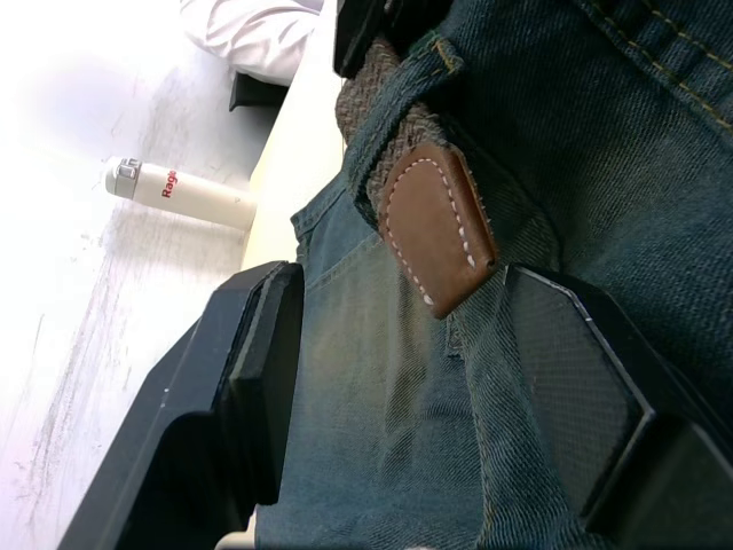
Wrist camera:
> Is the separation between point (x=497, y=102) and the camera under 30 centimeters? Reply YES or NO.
YES
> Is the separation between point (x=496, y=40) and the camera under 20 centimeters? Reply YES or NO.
YES
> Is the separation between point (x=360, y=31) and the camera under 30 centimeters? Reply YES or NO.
YES
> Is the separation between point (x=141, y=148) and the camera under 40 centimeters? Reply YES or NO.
NO
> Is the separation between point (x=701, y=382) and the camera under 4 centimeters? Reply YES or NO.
NO
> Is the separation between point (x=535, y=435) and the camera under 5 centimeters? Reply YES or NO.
NO
